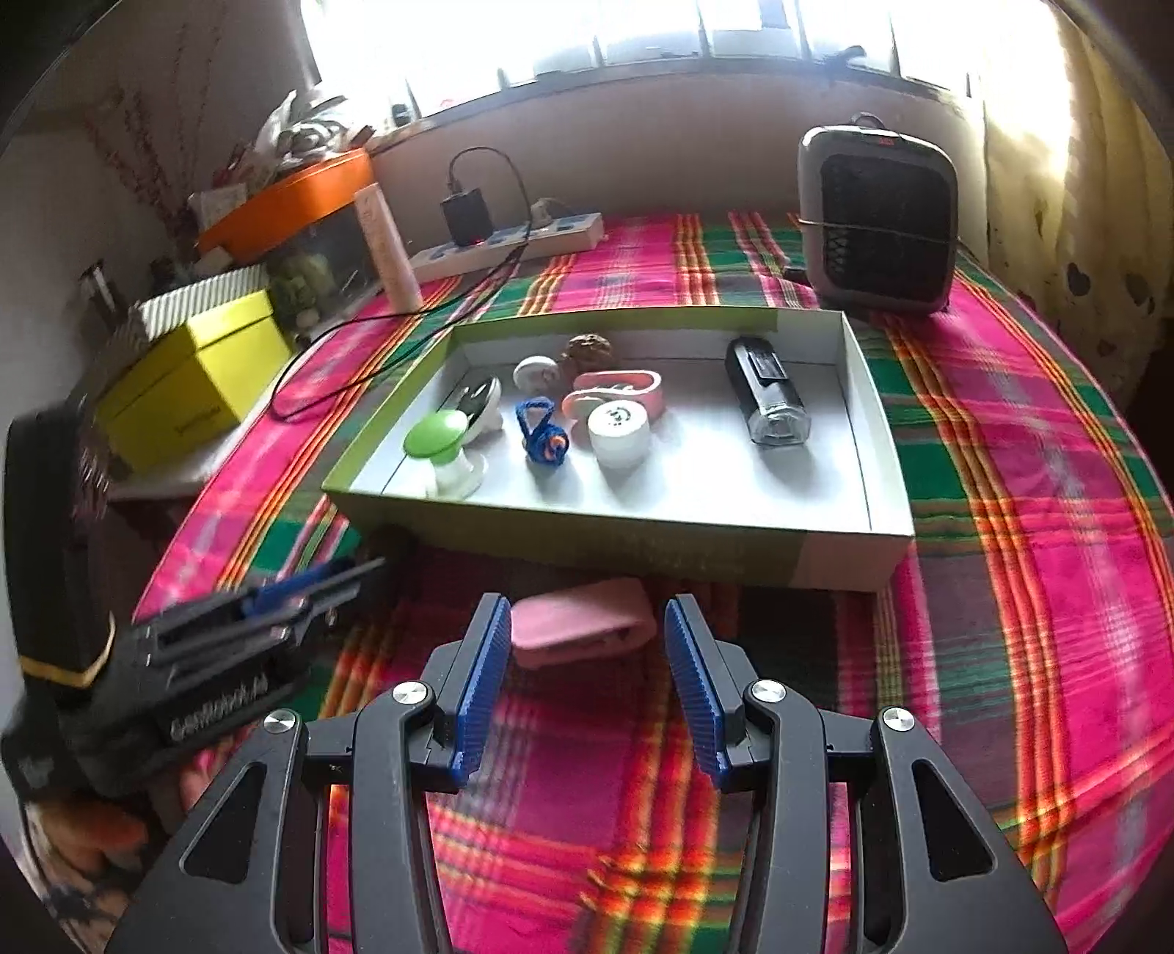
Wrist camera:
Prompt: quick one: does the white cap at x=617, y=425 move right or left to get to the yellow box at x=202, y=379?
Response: left

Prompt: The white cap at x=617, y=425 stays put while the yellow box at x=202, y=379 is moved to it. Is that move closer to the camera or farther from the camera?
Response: closer

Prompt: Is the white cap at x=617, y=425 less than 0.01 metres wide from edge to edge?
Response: no

